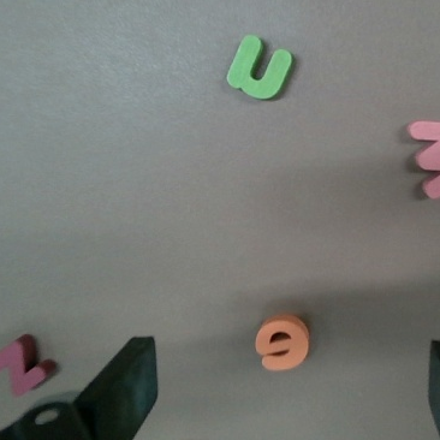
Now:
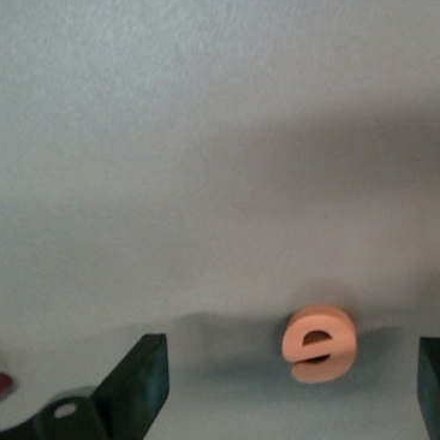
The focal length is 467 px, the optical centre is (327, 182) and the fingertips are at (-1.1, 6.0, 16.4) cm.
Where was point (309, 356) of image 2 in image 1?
[274, 350]
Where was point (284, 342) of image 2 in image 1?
[257, 340]
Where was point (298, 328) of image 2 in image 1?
[267, 330]
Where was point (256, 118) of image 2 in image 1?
[243, 182]
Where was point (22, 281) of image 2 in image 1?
[70, 291]
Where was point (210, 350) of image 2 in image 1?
[205, 344]
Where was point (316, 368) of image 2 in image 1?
[279, 359]
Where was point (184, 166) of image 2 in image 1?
[192, 213]
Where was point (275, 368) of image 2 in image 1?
[251, 357]
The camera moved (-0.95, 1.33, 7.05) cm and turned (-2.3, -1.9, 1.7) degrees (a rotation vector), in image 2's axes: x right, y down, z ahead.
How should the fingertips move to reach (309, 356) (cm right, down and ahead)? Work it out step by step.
Same point in image 1: (274, 350)
Lens distortion: small
Corrected for the turn = (274, 350) rotated by (2.3, 1.9, -1.7) degrees = (295, 330)
Disparity in y = 330 − 356 = -26 px
Pixels from centre = 330 − 182 = 148 px
Depth = (focal length × move down − pixels from centre × move ahead) / disparity = (467 × 1.33 − 148 × 7.05) / (-26) = (621.11 − 1043.4) / (-26) = -422.29 / (-26) = 16.2 cm
Right of the camera = (x − centre x) × depth / focal length = (309 − 327) × 16.2 / 467 = -0.6 cm
Down from the camera = (y − centre y) × depth / focal length = (356 − 182) × 16.2 / 467 = 6.0 cm
From the fingertips = (right, down, depth) − fingertips = (-0.6, 6.0, 16.2) − (-1.1, 6.0, 16.4) = (0.5, 0.0, -0.2) cm
Between the fingers? yes
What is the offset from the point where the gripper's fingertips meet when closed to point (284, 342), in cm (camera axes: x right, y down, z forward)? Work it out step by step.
Same point in image 1: (257, 340)
Lens distortion: small
Corrected for the turn = (257, 340) rotated by (2.3, 1.9, -1.7) degrees = (278, 320)
Disparity in y = 320 − 342 = -22 px
Pixels from centre = 320 − 182 = 138 px
Depth = (focal length × move down − pixels from centre × move ahead) / disparity = (467 × 1.33 − 138 × 7.05) / (-22) = (621.11 − 972.9) / (-22) = -351.79 / (-22) = 16.0 cm
Right of the camera = (x − centre x) × depth / focal length = (284 − 327) × 16.0 / 467 = -1.5 cm
Down from the camera = (y − centre y) × depth / focal length = (342 − 182) × 16.0 / 467 = 5.5 cm
From the fingertips = (right, down, depth) − fingertips = (-1.5, 5.5, 16.0) − (-1.1, 6.0, 16.4) = (-0.4, -0.5, -0.4) cm
Between the fingers? yes
